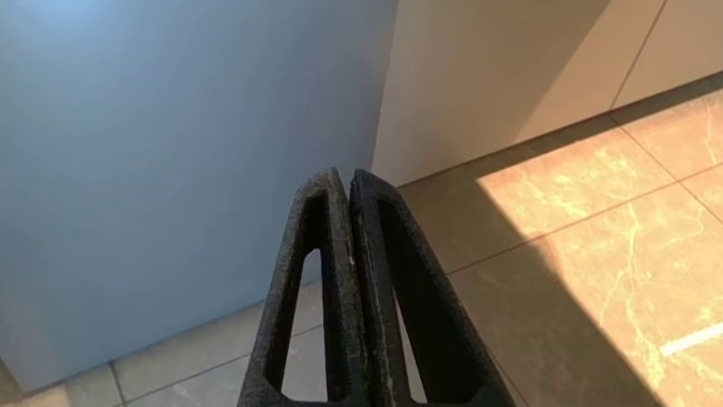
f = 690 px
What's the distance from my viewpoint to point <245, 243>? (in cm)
About 106.9 cm from the camera.

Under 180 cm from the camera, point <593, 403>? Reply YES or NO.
YES

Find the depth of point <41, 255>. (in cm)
About 85.9 cm.

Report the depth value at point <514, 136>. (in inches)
55.2 in from the camera.

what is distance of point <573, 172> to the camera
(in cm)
The camera is 151.9 cm from point <573, 172>.

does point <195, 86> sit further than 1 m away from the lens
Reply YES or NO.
NO

